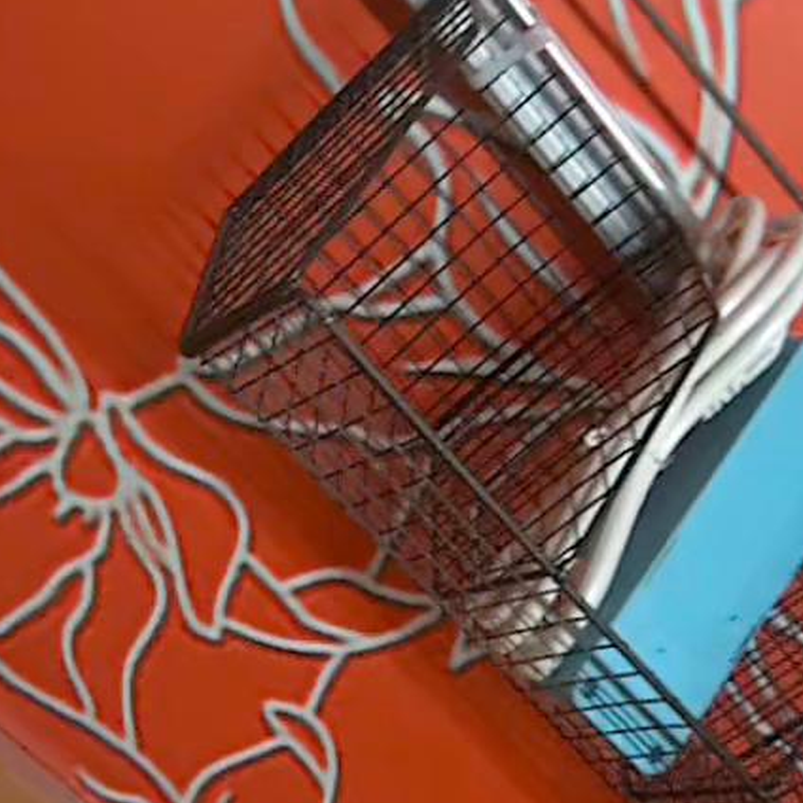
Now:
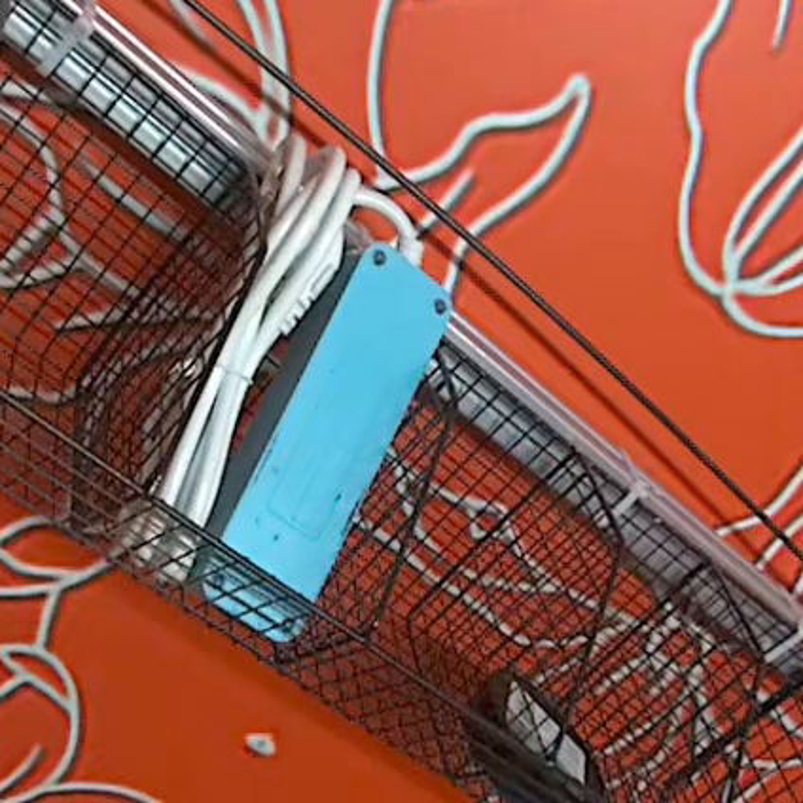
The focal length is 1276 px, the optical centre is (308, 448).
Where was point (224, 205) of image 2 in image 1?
[640, 264]
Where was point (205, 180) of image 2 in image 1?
[625, 233]
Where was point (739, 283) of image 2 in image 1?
out of view
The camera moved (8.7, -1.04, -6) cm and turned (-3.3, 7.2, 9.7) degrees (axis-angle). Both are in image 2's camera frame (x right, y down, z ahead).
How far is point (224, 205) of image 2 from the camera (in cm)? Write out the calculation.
Match in image 1: (640, 264)
Lens distortion: small, but non-square pixels can throw off triangulation
Estimated depth ≈ 55.5 cm
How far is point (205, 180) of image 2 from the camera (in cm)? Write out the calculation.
Match in image 1: (625, 233)
Lens distortion: small, but non-square pixels can throw off triangulation
Estimated depth ≈ 55.0 cm
